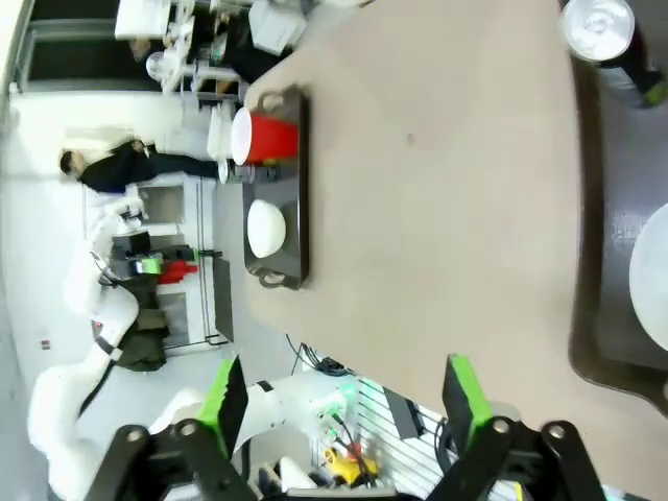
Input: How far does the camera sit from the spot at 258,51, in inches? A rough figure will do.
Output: 106 inches
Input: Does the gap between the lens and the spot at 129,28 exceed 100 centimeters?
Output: yes
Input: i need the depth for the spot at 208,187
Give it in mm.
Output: 4050 millimeters
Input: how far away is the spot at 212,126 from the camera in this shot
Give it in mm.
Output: 3384 millimeters
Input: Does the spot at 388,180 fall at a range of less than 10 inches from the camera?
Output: no
